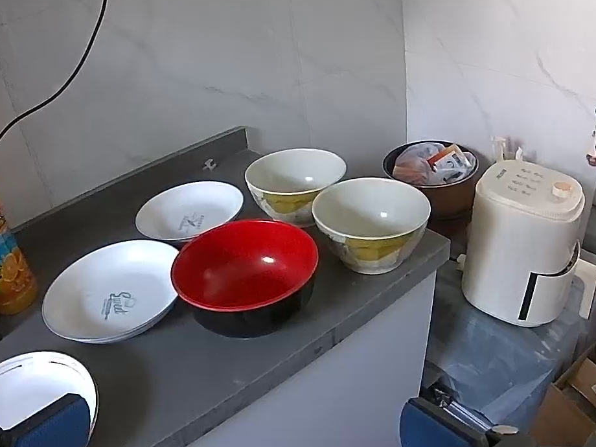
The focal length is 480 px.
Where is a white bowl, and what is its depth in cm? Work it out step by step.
Position in the image: (177, 213)
Opposite edges: (140, 231), (236, 187)
Span in the image = √((236 - 140)² + (231 - 187)²) = 106 px
Physical span ≈ 17.4 cm
Distance = focal length × physical span / span in the image = 480 × 17.4 / 106 = 78.8 cm
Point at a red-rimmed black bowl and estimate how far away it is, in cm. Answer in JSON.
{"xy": [246, 278], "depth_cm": 59.7}
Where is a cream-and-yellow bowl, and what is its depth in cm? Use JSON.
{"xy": [372, 219], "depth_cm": 64.5}
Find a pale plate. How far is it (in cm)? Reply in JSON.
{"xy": [26, 383], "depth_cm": 52.1}
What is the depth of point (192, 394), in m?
0.506
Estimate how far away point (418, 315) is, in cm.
69.0
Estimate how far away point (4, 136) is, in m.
0.700
